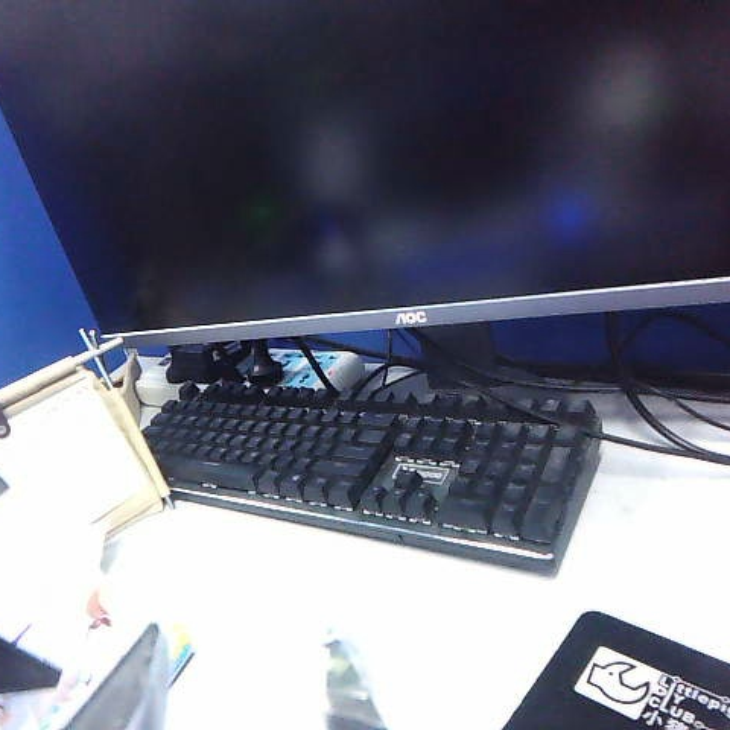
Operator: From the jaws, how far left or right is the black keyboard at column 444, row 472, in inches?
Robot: 4.1 inches to the right.
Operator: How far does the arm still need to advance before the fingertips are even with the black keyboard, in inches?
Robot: 12.9 inches.
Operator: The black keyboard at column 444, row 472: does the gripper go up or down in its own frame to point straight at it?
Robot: Down.
